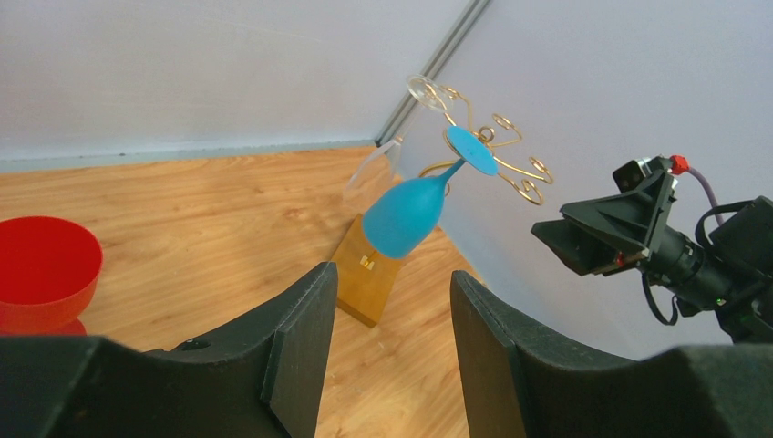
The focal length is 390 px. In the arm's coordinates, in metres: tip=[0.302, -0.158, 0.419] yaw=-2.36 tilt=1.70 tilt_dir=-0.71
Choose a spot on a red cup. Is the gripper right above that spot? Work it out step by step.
Red cup: pixel (49, 248)
Going straight down, the gripper lands: below the image
Offset right in the image ≈ -0.199 m
Offset up in the image ≈ 0.134 m
Image right, in the arm's axes = (cos(yaw), sin(yaw)) = (cos(-2.36), sin(-2.36)) = (-0.710, -0.704)
Image up, in the arm's axes = (-sin(yaw), cos(yaw)) = (0.704, -0.710)
Move = offset right × image right + offset up × image up = -0.199 × (-0.710, -0.704) + 0.134 × (0.704, -0.710) = (0.236, 0.045) m
Goal = tip + move = (0.302, -0.158) + (0.236, 0.045) = (0.538, -0.113) m
Length of the move = √(0.236² + 0.045²) = 0.240 m
Lined up (within 0.02 m)? 0.240 ≥ 0.02, so no
